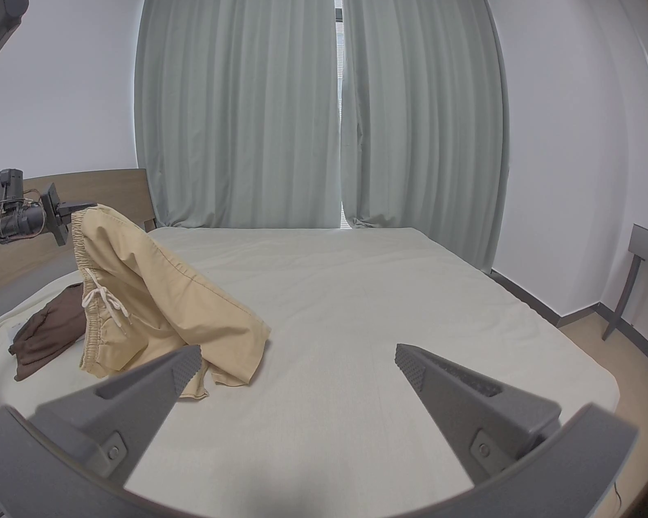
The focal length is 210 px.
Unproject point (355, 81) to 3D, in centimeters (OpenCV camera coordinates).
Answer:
(22.9, -110.7, 107.6)

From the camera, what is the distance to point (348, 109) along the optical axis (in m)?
1.165

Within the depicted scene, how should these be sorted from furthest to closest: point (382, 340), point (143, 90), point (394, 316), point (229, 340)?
point (143, 90) > point (394, 316) > point (382, 340) > point (229, 340)

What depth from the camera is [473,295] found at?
0.666 m

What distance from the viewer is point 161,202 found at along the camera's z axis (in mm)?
1286

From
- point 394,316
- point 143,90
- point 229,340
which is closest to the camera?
point 229,340

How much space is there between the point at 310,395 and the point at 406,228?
138.1 centimetres

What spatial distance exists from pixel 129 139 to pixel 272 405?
6.065 ft

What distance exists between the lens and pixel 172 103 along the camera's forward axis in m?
1.011

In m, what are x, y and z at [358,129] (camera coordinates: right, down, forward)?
(0.241, -0.823, 1.218)

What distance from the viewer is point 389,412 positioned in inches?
12.50

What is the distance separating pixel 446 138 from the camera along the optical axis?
123.6cm

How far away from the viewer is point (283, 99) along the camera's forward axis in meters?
1.109

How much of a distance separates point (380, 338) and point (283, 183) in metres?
1.170

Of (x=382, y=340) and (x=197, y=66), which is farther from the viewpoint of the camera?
(x=197, y=66)

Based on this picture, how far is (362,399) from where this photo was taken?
344 mm

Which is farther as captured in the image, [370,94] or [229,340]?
[370,94]

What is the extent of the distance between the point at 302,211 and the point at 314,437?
131.7cm

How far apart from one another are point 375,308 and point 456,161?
52.52 inches

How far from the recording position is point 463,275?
81.1cm

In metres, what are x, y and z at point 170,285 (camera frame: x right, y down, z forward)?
(-0.271, 0.052, 0.319)

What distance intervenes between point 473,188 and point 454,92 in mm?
702
